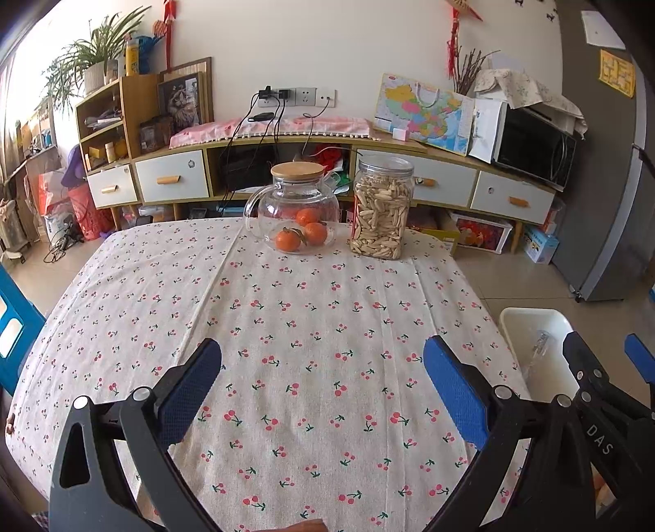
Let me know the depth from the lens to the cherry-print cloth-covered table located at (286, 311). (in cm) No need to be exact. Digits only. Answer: 31
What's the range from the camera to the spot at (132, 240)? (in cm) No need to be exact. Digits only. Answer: 44
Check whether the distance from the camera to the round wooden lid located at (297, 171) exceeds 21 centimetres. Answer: yes
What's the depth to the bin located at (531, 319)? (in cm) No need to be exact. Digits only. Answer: 38
